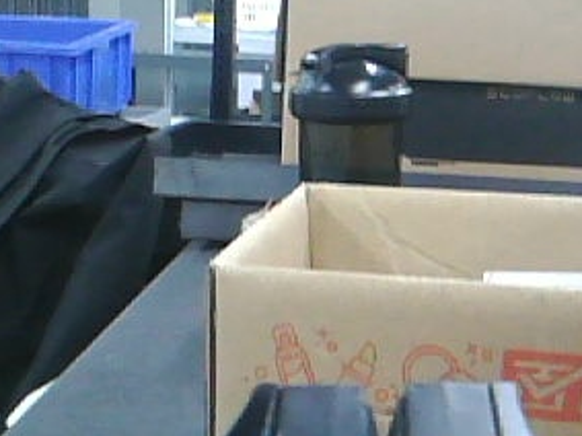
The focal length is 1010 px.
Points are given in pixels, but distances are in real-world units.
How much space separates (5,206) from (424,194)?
2.238ft

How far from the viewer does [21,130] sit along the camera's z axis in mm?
1086

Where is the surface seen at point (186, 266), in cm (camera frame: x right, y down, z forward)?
(-9.5, 4.3, 92.7)

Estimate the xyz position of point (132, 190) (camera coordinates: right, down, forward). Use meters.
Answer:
(-0.160, -0.029, 1.037)

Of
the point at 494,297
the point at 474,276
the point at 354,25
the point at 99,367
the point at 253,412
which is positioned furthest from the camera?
the point at 354,25

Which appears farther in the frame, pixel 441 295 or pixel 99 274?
pixel 99 274

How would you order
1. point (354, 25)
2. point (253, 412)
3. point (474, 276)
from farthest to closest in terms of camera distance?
point (354, 25), point (474, 276), point (253, 412)

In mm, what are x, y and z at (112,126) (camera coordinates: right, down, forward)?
(-188, -97, 1079)

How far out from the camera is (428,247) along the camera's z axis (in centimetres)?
45.4

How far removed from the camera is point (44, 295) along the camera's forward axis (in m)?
1.06

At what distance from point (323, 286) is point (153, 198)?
2.366 feet

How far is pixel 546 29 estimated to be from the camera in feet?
2.93

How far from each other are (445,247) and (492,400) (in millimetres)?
358

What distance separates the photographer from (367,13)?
2.943 ft

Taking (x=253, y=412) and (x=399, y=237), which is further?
(x=399, y=237)

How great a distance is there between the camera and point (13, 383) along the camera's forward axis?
1076 millimetres

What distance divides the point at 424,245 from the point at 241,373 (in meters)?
0.15

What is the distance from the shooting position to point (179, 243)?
1.03m

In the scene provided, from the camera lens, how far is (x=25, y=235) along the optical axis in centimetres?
104.7

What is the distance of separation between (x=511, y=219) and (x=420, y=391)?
0.36 metres

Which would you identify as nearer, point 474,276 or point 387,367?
point 387,367

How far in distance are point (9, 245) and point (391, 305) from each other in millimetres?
797

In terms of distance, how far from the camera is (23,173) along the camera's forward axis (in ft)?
3.47
